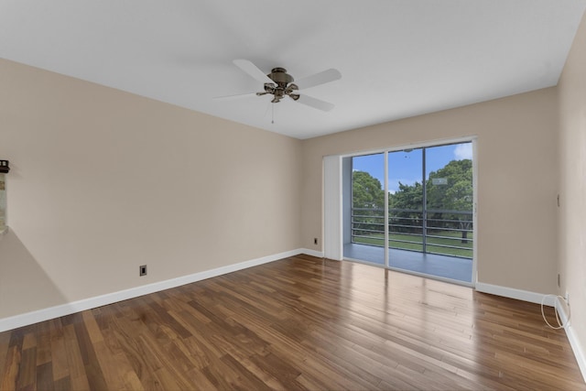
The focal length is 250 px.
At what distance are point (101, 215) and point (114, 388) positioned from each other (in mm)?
1815

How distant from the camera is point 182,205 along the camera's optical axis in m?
3.37

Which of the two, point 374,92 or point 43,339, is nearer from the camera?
point 43,339

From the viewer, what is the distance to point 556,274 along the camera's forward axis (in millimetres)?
2645

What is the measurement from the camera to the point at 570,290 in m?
2.04

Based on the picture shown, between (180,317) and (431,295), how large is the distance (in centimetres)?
285

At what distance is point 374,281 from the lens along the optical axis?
3.48 meters

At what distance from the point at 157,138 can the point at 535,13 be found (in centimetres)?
366

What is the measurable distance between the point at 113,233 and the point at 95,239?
0.16 metres

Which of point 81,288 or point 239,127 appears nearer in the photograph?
point 81,288

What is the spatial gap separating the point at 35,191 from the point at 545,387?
14.0ft

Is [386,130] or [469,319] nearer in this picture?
[469,319]

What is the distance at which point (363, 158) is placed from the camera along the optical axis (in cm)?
570

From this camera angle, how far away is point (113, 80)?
8.41 ft

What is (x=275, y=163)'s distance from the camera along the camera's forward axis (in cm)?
468

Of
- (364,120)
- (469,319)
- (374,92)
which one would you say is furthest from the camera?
(364,120)

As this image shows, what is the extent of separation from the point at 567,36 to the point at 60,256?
4.76m

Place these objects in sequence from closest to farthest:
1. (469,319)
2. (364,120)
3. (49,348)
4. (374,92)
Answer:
1. (49,348)
2. (469,319)
3. (374,92)
4. (364,120)

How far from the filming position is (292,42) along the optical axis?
1.92 m

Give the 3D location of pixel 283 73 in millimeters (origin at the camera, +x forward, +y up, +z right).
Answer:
(2248, 1113, -88)

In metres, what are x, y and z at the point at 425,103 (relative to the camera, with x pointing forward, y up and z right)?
(3.17, 1.18, 1.70)

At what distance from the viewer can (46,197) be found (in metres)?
2.38

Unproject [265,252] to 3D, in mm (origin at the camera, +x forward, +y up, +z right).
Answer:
(4488, -1036, -493)
